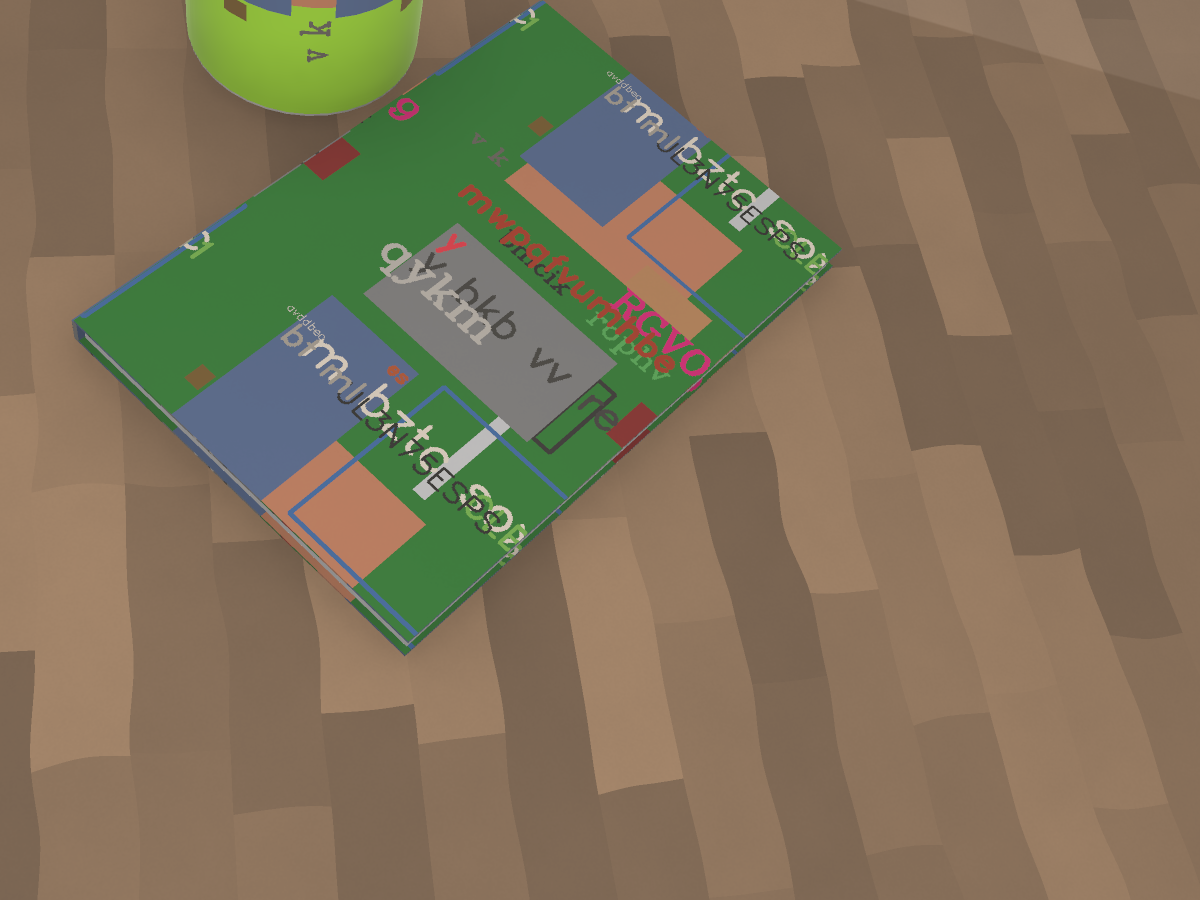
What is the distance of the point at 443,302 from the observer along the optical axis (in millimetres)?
483

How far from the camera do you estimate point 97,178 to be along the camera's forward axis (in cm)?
49.3

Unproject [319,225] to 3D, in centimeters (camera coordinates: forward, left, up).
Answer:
(48.8, 8.4, 6.7)

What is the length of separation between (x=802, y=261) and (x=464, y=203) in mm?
108

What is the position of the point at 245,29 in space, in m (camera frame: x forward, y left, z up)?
(0.485, 0.106, 0.125)

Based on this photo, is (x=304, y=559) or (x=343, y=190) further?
(x=343, y=190)

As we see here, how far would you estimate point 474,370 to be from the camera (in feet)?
1.555

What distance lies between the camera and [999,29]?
1.968ft

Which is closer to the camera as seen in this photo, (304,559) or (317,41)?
(304,559)

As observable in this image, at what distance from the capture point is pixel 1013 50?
0.596 m

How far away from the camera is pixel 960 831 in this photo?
0.446 m

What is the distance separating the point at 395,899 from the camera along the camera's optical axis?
0.408 m

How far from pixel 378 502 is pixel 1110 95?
1.055ft

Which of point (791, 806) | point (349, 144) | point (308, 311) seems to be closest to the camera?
point (791, 806)

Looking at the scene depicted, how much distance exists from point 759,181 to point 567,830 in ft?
0.728

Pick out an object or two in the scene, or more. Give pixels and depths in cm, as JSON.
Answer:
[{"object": "book", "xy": [458, 315], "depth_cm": 48.2}]

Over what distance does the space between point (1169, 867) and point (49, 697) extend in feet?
1.004

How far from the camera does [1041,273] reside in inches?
21.56
